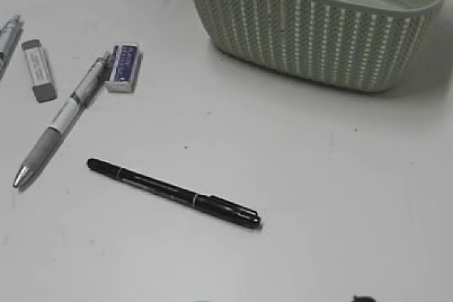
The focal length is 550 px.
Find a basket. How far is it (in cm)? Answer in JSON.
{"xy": [321, 30], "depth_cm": 39.6}
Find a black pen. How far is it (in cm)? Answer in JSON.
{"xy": [172, 193], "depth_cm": 38.8}
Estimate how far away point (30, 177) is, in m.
0.40
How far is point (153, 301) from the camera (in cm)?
35.2
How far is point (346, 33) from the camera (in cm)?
39.1
